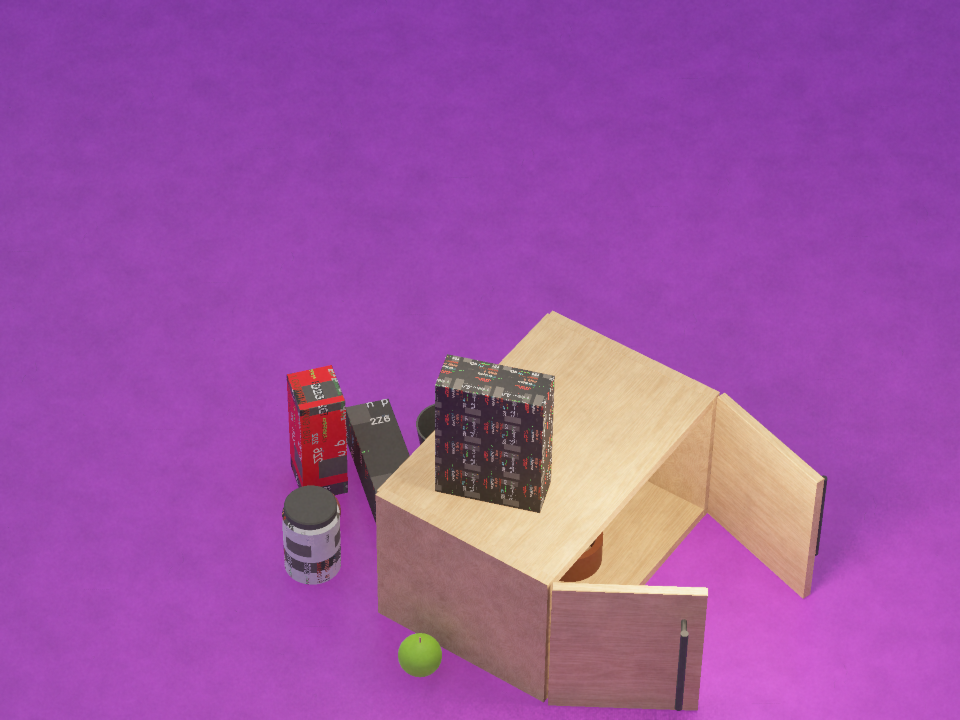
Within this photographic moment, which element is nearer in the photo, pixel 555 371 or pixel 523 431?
pixel 523 431

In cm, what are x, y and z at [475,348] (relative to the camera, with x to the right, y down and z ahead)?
(-0.7, -1.8, 513.9)

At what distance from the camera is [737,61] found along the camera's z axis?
561.6 centimetres

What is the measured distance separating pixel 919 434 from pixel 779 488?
40.4 centimetres

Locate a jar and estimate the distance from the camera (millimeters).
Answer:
[311,535], 4720 millimeters

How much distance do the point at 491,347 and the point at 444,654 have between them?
2.007 feet

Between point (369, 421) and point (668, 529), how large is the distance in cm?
46.9

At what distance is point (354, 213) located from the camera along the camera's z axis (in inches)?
210.54

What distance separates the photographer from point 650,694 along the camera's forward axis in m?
4.624

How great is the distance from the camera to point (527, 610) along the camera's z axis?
14.901 ft

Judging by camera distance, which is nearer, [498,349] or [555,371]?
[555,371]

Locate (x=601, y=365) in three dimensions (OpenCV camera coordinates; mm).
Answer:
(173, 8, 4766)

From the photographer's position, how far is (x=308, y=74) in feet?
18.318

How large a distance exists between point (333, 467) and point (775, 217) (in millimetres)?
917

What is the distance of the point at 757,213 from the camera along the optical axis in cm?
535.6

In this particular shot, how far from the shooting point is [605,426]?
4.683m

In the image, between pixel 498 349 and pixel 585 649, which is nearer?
pixel 585 649

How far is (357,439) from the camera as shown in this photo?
4.902 metres
